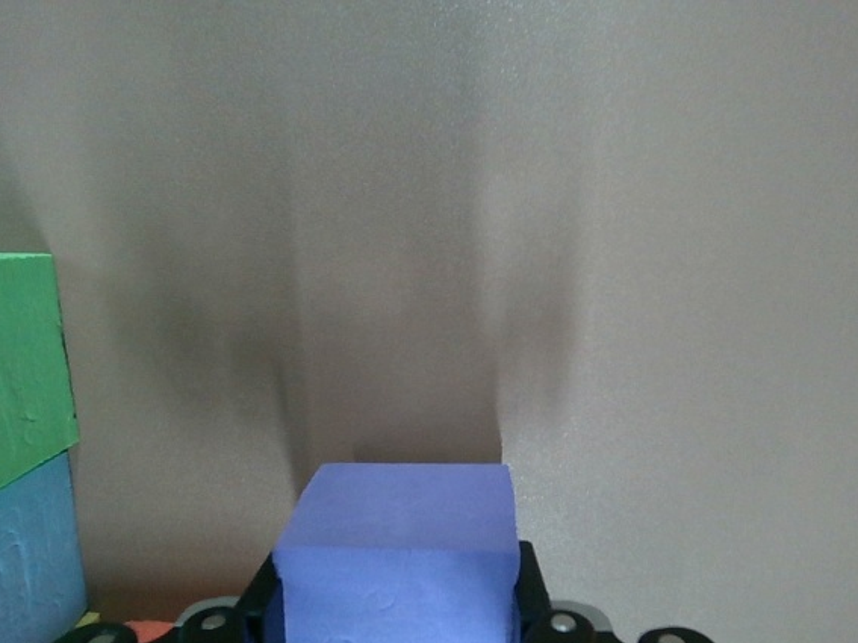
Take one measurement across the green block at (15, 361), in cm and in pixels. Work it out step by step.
True size: about 6.4 cm
Endpoints: (15, 253), (15, 480)
Size in pixels = 480 - 253 = 227 px
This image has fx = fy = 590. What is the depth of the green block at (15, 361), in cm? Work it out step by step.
Distance = focal length * true size / size in pixels = 590 * 6.4 / 227 = 16.6 cm
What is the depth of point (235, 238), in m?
0.177
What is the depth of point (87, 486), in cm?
19.6
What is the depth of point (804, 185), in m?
0.174
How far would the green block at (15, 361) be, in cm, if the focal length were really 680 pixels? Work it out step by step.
Distance = focal length * true size / size in pixels = 680 * 6.4 / 227 = 19.2 cm
